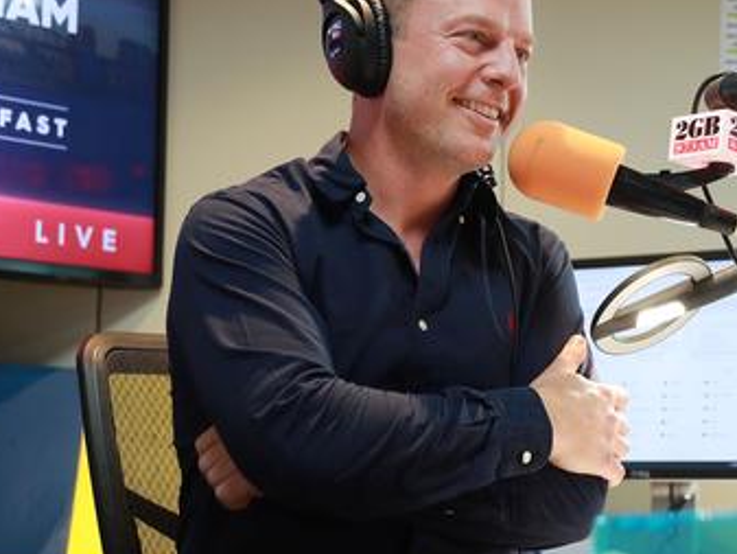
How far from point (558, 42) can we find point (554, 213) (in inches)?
12.8

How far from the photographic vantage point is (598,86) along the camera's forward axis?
2.91m

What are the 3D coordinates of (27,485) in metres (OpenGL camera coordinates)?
(-0.59, -0.36, -2.63)

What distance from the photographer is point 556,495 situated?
5.43 ft

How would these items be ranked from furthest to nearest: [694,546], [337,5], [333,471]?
1. [337,5]
2. [333,471]
3. [694,546]

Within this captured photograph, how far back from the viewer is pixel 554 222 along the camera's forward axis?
2867 mm

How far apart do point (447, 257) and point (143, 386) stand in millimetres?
421

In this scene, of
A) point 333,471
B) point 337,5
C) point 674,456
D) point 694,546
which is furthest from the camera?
point 674,456

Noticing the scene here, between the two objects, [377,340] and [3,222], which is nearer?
[377,340]

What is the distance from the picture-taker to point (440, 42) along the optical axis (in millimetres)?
1795

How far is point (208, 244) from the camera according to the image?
1.70 metres

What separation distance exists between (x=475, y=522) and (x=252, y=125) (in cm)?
140

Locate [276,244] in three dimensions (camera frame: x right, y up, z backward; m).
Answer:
(-0.10, 0.04, -1.71)

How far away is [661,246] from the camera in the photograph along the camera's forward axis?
9.37 feet

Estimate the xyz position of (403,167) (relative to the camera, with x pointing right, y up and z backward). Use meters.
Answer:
(0.04, 0.13, -1.87)

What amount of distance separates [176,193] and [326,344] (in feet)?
4.00

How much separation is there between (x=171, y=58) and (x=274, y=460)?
1.51 metres

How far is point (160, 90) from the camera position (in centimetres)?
284

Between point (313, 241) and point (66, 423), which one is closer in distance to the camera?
point (313, 241)

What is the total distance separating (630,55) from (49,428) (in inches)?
50.2

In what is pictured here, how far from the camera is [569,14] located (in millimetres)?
2913

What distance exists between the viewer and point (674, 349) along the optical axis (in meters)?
2.57

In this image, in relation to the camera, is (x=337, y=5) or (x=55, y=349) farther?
(x=55, y=349)
